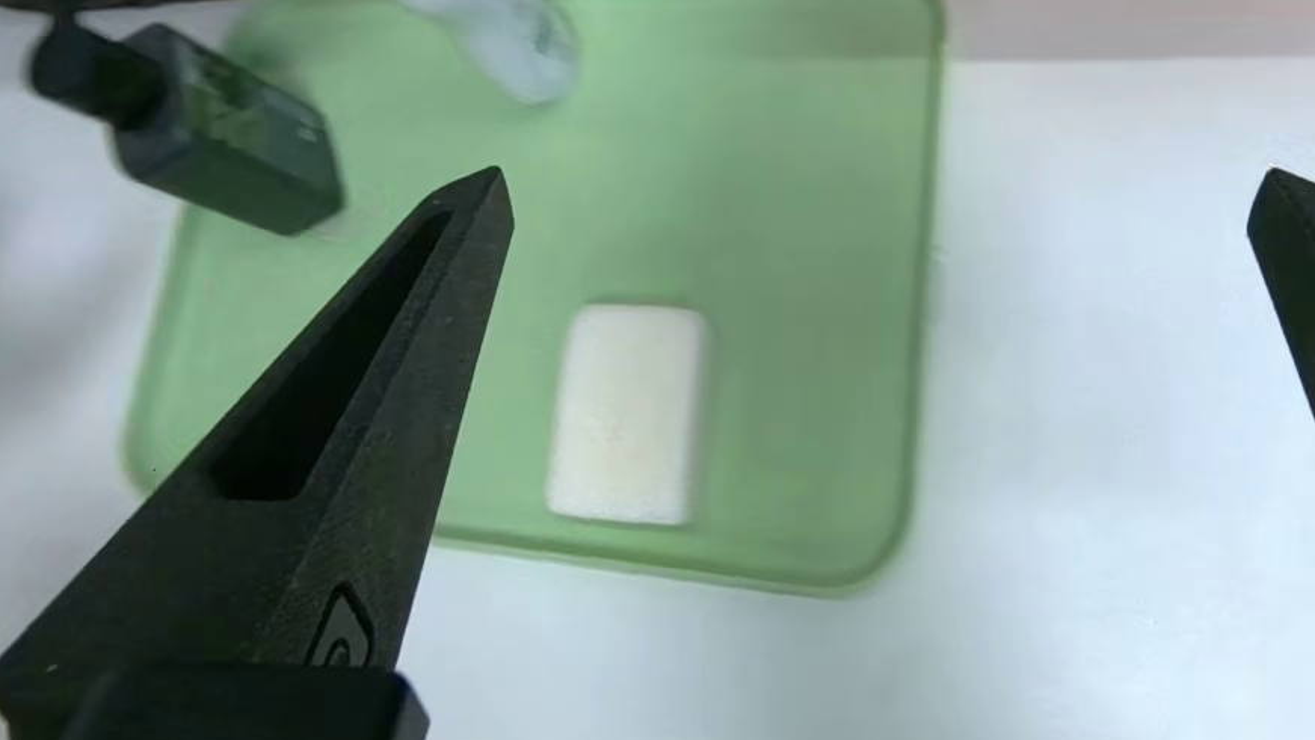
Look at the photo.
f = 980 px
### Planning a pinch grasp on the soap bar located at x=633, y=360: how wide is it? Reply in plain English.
Looks like 60 mm.

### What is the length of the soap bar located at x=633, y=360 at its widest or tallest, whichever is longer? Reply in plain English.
Maybe 85 mm.

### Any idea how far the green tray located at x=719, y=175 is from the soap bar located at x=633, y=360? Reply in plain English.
Around 94 mm.

